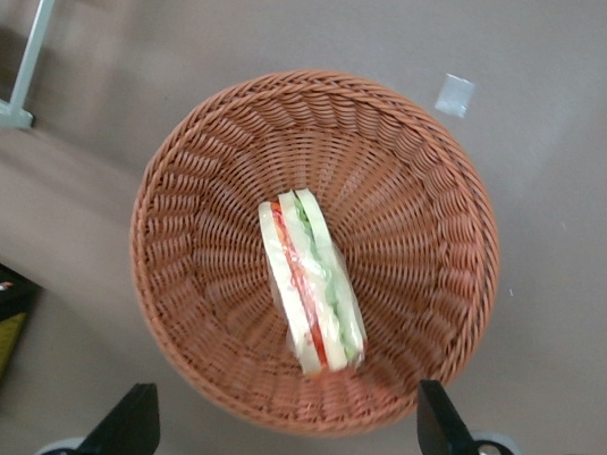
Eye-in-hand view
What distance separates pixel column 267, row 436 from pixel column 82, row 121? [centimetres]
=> Best guess: 35.2 cm.
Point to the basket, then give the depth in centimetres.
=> column 207, row 208, 39.9 cm
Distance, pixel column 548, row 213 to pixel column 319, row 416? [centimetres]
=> Around 26.0 cm.
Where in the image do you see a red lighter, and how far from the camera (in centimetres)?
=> I can't spot any red lighter.
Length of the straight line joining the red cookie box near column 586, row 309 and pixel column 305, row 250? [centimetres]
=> I can't spot any red cookie box.
